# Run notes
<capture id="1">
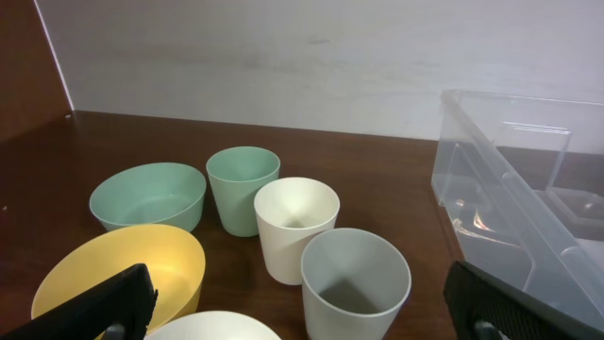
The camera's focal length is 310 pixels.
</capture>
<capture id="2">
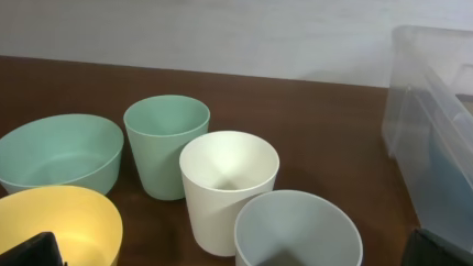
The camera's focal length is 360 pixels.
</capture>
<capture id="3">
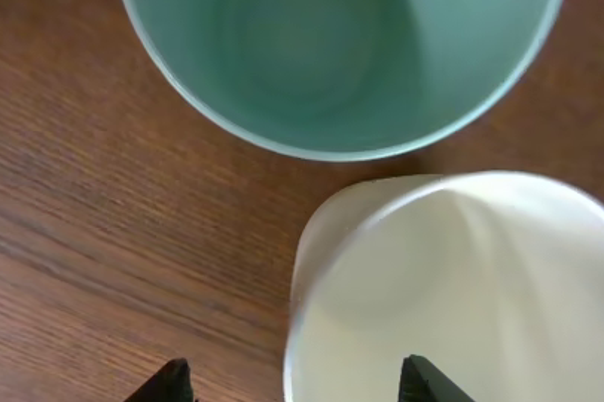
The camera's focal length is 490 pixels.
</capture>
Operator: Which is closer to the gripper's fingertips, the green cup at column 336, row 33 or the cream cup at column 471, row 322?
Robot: The cream cup.
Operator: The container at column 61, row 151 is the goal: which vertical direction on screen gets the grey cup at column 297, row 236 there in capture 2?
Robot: Up.
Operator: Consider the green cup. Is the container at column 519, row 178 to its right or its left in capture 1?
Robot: Right.
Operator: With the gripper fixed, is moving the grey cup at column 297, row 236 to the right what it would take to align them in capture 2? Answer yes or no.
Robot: No.
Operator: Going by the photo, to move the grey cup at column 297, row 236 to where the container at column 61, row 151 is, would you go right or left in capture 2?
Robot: Left.
